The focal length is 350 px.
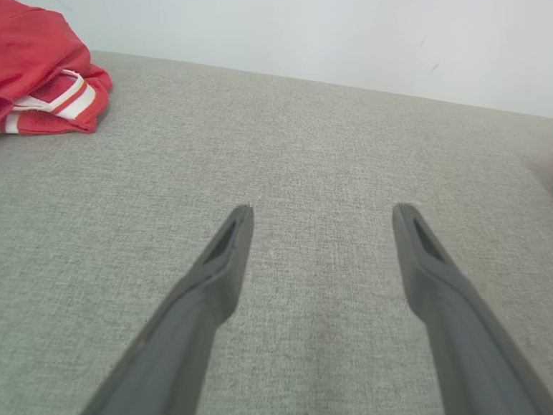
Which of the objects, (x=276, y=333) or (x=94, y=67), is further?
(x=94, y=67)

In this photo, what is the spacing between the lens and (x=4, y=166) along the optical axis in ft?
0.77

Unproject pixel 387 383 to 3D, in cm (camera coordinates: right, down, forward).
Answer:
(5.0, 7.9, 15.0)

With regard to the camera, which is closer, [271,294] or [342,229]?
[271,294]

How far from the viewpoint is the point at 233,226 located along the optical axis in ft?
0.33

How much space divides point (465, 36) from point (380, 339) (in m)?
0.56

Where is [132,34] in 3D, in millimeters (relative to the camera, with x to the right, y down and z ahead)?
(-225, -273, 566)

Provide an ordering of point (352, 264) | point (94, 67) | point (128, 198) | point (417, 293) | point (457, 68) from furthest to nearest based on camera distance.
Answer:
point (457, 68), point (94, 67), point (128, 198), point (352, 264), point (417, 293)

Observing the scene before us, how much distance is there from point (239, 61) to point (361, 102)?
0.947 ft

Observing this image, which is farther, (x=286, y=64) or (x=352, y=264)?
(x=286, y=64)

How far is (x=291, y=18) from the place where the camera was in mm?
533

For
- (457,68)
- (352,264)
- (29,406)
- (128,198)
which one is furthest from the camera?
(457,68)

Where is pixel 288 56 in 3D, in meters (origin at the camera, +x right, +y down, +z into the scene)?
(0.020, -0.248, 0.567)

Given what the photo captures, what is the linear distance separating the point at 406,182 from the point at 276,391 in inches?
6.72

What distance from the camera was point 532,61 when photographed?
539 millimetres

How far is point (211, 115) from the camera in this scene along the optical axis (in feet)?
0.99

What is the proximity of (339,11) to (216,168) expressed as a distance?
415 millimetres

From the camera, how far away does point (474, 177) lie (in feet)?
0.86

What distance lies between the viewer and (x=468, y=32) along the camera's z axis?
52.2 centimetres

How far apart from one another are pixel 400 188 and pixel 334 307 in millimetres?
111

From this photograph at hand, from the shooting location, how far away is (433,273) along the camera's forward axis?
2.99 inches

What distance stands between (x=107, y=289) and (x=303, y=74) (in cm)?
50.3

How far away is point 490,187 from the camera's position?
0.834ft
